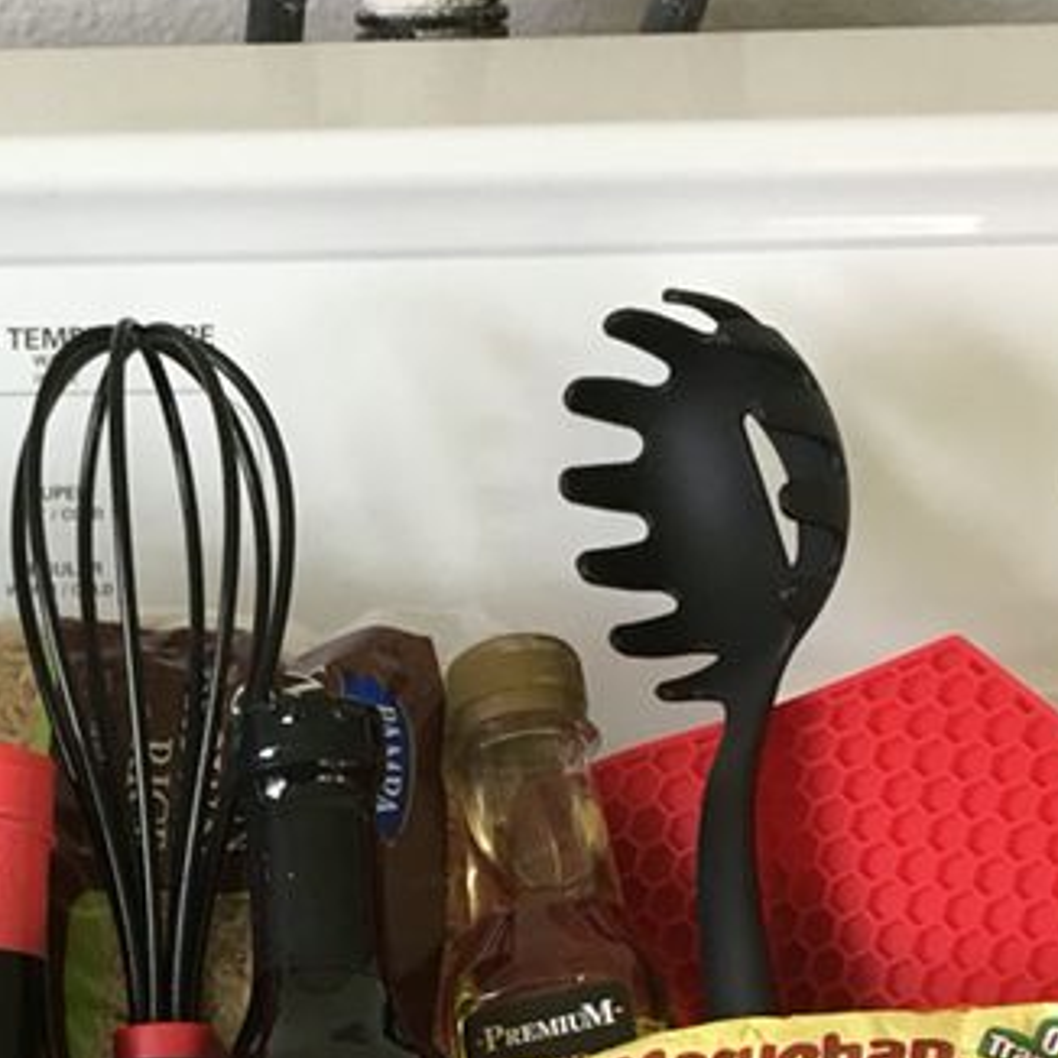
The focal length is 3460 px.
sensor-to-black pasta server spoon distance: 0.759 m
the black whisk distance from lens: 0.760 m
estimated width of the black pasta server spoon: 0.057 m
